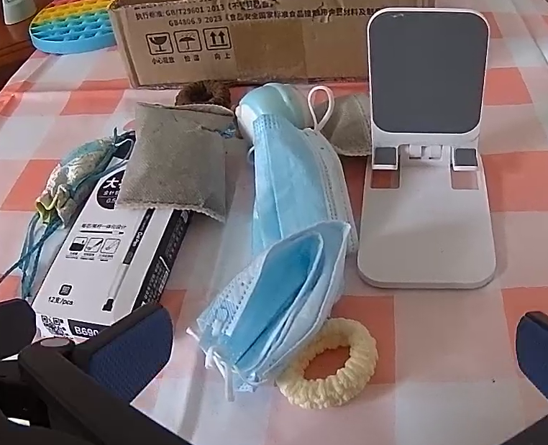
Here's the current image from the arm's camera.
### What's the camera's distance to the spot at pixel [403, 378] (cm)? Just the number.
23.6

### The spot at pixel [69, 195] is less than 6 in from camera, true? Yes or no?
No.

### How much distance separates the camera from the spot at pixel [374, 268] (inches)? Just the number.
11.0

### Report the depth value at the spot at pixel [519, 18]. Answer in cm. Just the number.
46.7

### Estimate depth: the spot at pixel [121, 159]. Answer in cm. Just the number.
34.8

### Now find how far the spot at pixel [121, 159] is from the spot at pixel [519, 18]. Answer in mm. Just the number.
400

